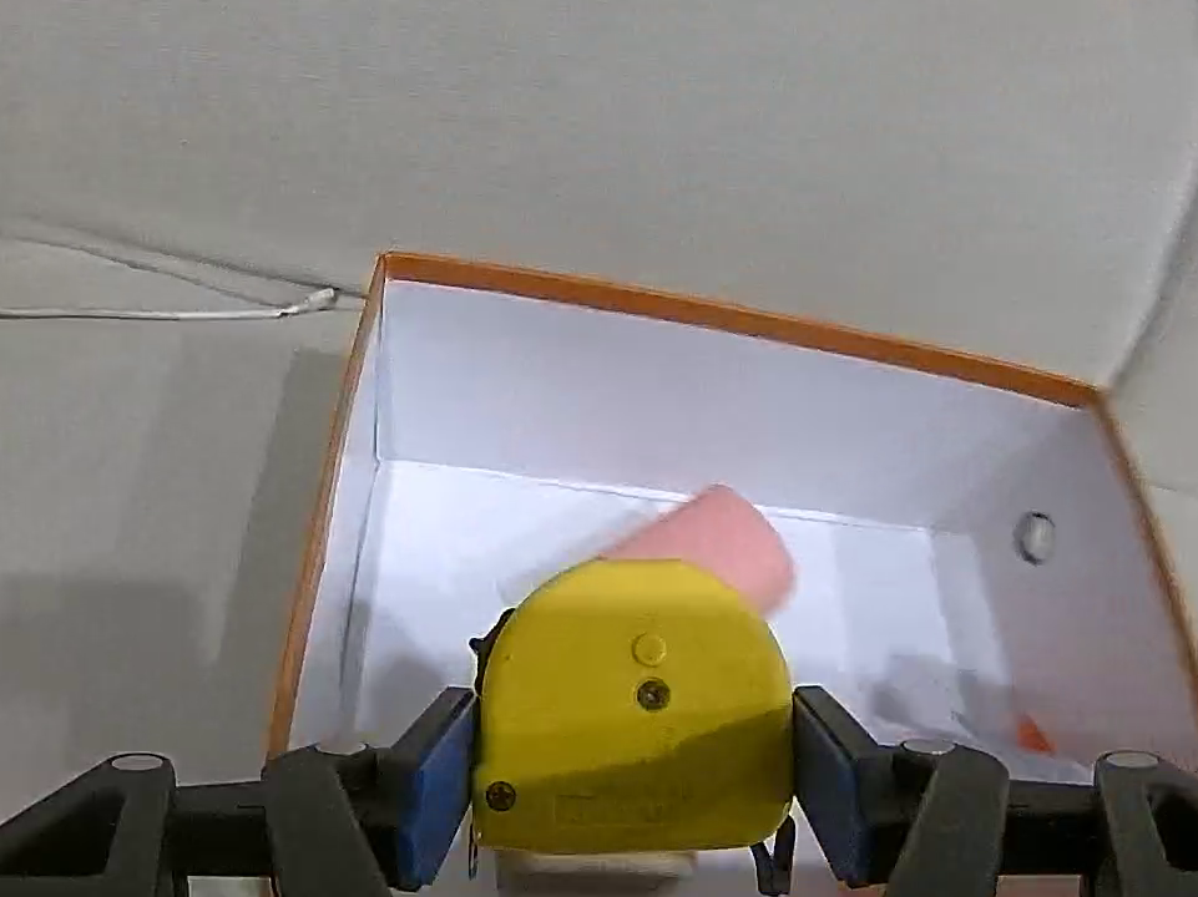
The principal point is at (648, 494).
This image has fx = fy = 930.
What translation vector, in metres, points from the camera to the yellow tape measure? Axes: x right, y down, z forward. (-0.003, 0.035, 0.145)
